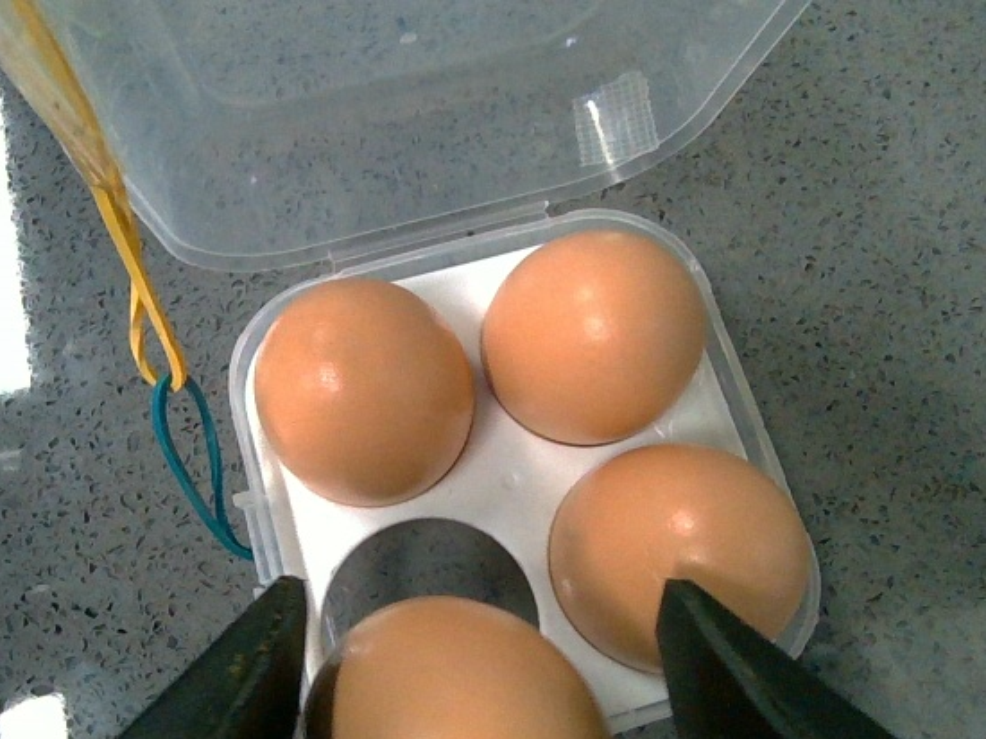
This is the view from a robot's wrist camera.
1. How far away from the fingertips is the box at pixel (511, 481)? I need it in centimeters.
My estimate: 4.6cm.
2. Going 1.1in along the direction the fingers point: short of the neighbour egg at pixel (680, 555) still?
No.
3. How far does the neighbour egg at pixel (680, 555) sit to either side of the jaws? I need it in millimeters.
Roughly 35mm to the right.
